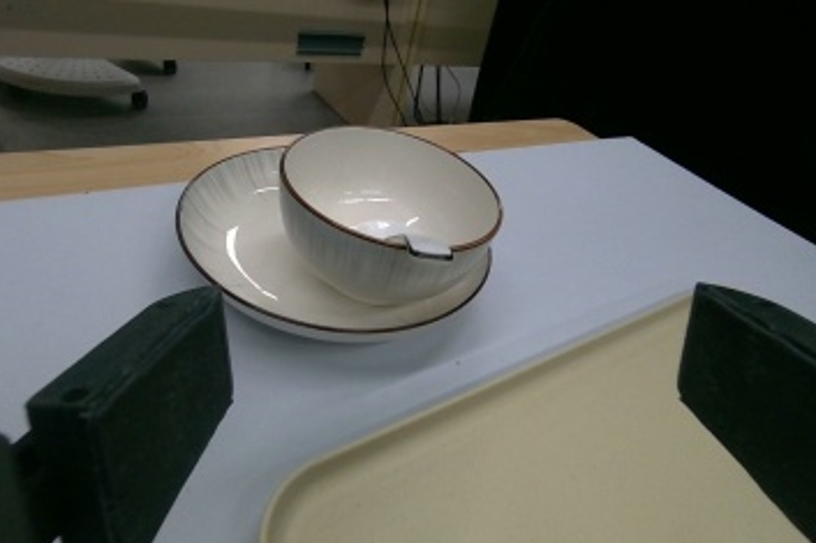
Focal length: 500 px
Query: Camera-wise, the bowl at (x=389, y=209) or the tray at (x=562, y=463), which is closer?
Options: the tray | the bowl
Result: the tray
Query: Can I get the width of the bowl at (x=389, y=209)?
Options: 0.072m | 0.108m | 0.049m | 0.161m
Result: 0.108m
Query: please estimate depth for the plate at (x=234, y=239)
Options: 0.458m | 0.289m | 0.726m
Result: 0.289m
